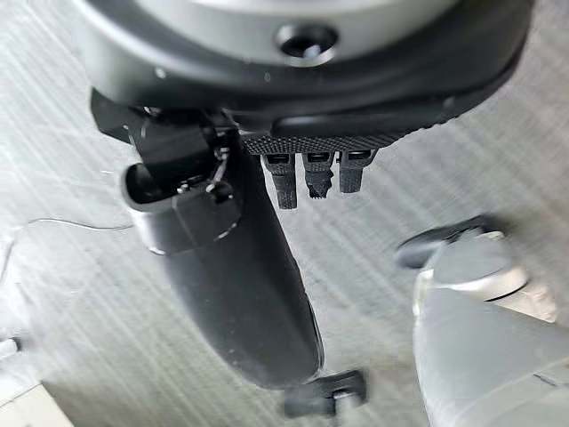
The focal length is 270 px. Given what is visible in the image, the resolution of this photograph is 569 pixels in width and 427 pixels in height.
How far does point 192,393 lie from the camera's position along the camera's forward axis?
0.778m

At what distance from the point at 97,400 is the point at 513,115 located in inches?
53.61

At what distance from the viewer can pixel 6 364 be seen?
3.305 ft

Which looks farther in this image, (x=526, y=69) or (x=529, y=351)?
(x=526, y=69)

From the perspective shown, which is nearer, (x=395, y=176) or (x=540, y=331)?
(x=540, y=331)

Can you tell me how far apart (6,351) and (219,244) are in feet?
4.495

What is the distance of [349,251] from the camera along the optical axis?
0.590m

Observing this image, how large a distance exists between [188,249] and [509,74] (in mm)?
78

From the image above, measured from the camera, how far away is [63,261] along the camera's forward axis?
854 millimetres

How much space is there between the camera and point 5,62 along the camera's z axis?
806mm

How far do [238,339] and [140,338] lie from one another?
0.895 metres

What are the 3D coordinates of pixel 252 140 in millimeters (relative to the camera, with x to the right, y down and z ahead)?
(-7, -20, 65)

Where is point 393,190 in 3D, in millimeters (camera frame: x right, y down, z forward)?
(227, -67, 541)

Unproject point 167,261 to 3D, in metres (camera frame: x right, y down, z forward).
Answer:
(-0.028, 0.009, 0.065)

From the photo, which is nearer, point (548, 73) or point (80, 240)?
point (548, 73)

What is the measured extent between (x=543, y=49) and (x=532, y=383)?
0.571 meters

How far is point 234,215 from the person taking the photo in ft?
0.203

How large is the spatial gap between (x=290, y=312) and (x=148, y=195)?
0.051m

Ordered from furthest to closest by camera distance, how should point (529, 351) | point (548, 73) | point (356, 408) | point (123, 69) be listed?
point (356, 408) → point (548, 73) → point (529, 351) → point (123, 69)

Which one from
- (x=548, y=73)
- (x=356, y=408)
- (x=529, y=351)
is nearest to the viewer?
(x=529, y=351)

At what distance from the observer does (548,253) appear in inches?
19.05

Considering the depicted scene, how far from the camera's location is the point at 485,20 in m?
0.041

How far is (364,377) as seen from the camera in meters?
0.628
